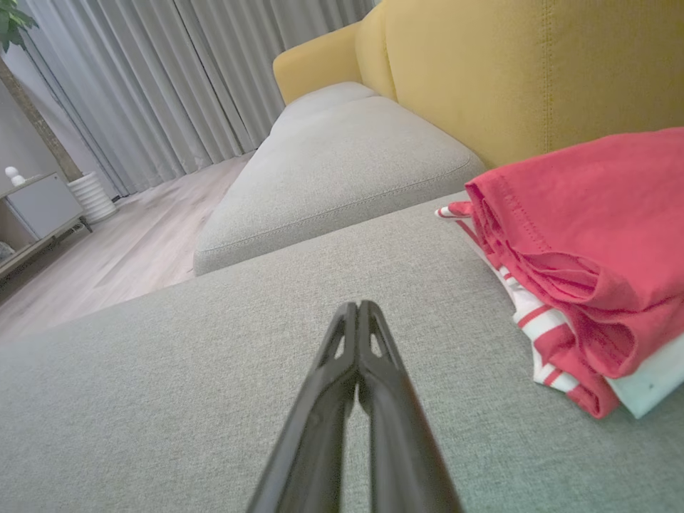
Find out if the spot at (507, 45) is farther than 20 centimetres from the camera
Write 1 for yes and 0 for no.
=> 1
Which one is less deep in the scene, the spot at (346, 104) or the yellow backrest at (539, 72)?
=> the yellow backrest at (539, 72)
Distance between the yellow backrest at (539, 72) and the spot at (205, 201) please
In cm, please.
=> roughly 226.0 centimetres
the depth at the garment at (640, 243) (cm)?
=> roughly 15.6 centimetres
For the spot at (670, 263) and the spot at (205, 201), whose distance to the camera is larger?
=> the spot at (205, 201)
